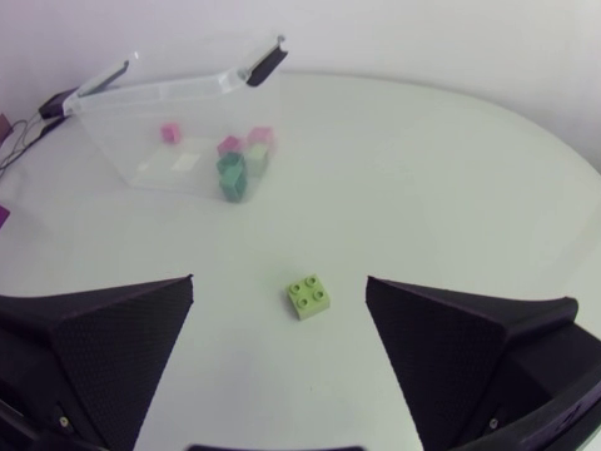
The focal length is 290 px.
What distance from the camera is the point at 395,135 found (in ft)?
1.40

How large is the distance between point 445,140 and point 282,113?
0.29 m

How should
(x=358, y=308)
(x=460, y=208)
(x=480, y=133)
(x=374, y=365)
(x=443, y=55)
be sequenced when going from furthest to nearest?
(x=443, y=55)
(x=480, y=133)
(x=460, y=208)
(x=358, y=308)
(x=374, y=365)

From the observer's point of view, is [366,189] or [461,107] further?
[461,107]

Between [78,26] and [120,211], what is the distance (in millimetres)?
846

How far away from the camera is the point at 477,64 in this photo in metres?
0.46

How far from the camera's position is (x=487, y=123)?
448 millimetres

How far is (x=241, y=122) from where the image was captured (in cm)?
27.6

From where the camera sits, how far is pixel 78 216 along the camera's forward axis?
374 mm

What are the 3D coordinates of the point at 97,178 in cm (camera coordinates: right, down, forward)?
(-38.1, -8.4, 43.1)

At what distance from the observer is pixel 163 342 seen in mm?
77

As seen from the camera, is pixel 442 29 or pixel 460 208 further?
pixel 442 29

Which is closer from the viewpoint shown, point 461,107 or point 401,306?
point 401,306

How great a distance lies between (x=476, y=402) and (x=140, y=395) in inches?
3.35

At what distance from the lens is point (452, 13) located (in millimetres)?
397

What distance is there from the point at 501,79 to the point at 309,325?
65.1cm

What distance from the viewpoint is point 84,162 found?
0.48 meters

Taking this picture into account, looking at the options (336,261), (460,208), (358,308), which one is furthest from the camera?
(460,208)

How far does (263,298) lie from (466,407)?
245 millimetres

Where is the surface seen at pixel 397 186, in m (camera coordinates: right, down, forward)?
(0.128, -0.051, 0.358)

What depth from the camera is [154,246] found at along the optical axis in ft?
1.07

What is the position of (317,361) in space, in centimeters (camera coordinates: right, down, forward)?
(1.6, 12.2, 23.6)

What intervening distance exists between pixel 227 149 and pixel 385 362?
269mm
